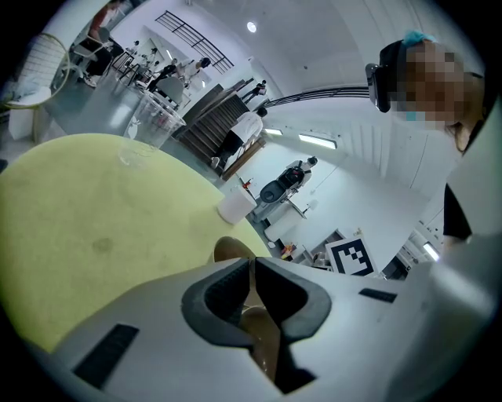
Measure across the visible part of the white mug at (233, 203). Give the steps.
True span ≈ 8.2 cm
Opposite edges: (225, 194), (245, 215)
Apparent span = √((245 - 225)² + (215 - 194)²) = 29 px
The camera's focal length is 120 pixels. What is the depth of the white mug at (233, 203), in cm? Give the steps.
Depth = focal length · true span / apparent span = 120 · 8.2 / 29 = 33.9 cm
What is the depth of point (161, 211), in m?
0.166
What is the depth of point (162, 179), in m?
0.215
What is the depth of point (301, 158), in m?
3.012
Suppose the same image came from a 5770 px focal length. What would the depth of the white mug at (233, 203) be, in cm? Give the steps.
Depth = focal length · true span / apparent span = 5770 · 8.2 / 29 = 1631.5 cm
